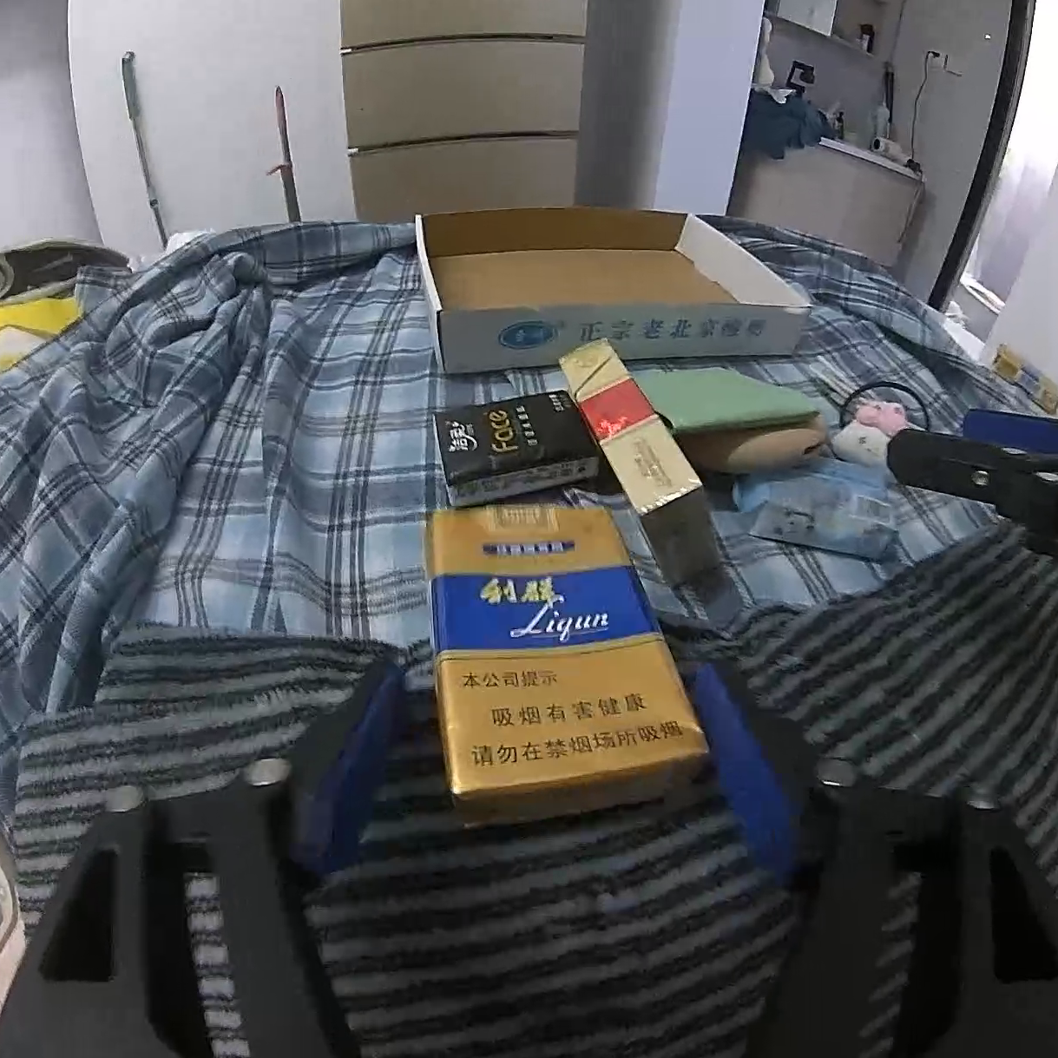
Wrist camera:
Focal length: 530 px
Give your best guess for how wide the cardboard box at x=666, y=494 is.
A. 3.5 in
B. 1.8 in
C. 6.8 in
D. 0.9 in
D.

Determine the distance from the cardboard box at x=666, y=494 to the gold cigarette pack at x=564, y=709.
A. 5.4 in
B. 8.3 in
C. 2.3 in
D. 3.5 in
D.

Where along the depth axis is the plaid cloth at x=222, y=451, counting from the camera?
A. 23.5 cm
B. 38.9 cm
A.

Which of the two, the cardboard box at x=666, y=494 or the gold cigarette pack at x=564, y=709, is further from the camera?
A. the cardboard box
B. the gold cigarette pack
A.

